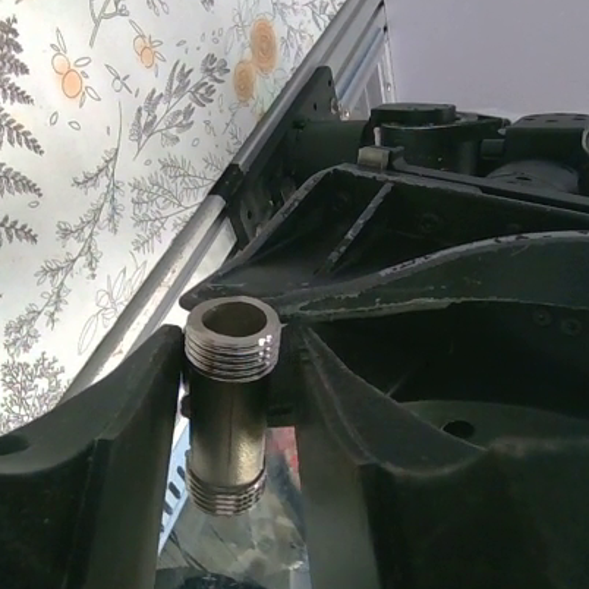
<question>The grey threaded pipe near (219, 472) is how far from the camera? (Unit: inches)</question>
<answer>5.3</answer>
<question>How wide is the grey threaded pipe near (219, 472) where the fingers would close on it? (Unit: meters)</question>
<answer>0.017</answer>
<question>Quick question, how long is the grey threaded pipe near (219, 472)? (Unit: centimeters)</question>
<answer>5.2</answer>
